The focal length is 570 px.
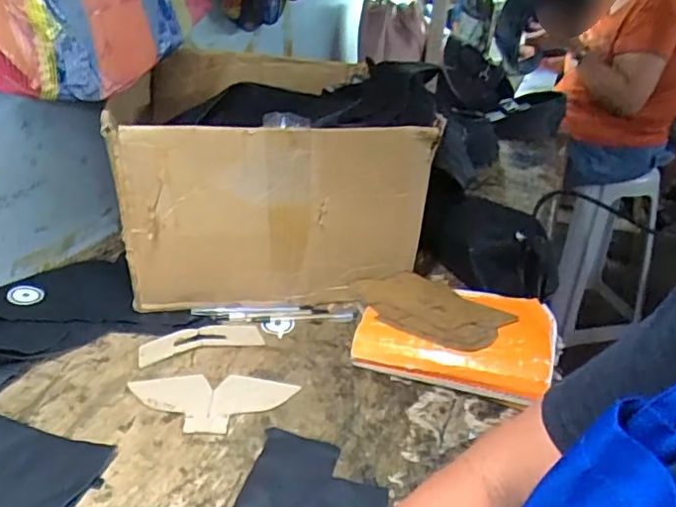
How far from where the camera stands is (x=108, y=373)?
588mm

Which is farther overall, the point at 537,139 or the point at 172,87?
the point at 537,139

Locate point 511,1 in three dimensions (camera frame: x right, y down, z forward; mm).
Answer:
(449, -655, 1502)

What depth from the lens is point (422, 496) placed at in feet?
1.12

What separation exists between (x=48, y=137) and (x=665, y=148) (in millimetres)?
1539

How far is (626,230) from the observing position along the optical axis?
2.14 metres

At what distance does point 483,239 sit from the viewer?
2.471 ft

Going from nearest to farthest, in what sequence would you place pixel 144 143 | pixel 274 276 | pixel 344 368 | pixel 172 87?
pixel 144 143, pixel 344 368, pixel 274 276, pixel 172 87

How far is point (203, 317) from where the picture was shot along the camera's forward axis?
68.0 cm

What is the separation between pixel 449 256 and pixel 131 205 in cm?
43.3

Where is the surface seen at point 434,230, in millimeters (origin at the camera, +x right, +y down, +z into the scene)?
(134, -32, 796)

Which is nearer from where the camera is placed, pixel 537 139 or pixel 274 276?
pixel 274 276

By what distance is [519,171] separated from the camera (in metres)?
1.16

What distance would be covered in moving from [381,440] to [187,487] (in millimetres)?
179

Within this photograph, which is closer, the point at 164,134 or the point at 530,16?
the point at 164,134

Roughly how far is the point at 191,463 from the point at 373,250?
1.067 feet

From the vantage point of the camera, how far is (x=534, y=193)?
1.06m

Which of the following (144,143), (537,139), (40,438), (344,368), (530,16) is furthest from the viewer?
(530,16)

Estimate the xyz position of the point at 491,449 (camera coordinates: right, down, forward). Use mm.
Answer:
(92, 117, 346)

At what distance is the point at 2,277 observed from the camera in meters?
0.70

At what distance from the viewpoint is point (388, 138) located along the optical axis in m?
0.61

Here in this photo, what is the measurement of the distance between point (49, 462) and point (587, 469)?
43.0cm

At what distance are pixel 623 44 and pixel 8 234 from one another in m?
1.44
